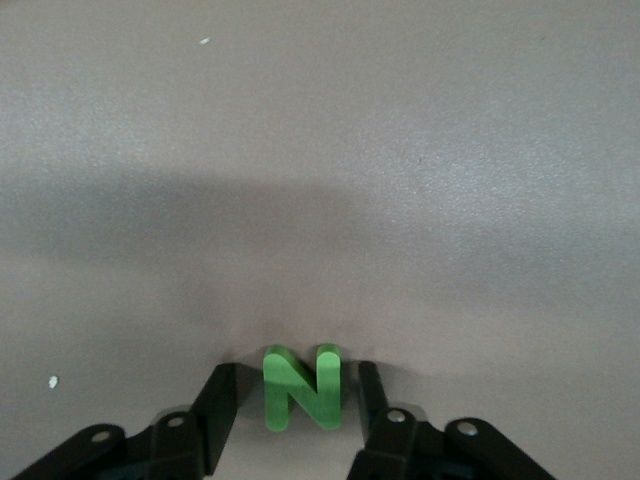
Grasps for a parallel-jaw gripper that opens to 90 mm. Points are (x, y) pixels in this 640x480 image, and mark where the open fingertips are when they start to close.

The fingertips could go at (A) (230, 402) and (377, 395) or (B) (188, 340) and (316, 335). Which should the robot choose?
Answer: A

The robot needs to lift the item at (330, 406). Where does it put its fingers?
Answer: [[240, 386], [366, 383]]

